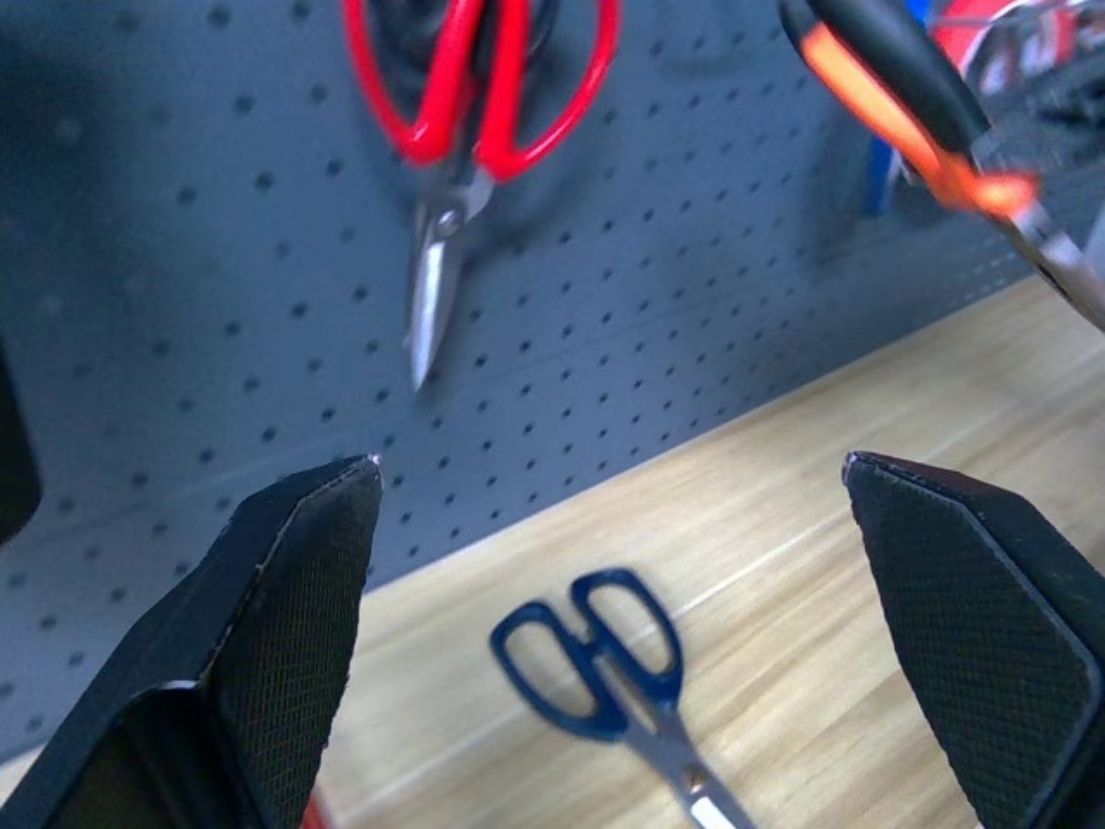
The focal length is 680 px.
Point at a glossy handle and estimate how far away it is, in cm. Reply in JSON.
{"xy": [662, 686], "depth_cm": 29.6}
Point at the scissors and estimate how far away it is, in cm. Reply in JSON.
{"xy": [665, 746], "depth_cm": 27.6}
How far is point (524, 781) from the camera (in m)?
0.270
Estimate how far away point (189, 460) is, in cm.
26.8
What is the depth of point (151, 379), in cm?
24.4
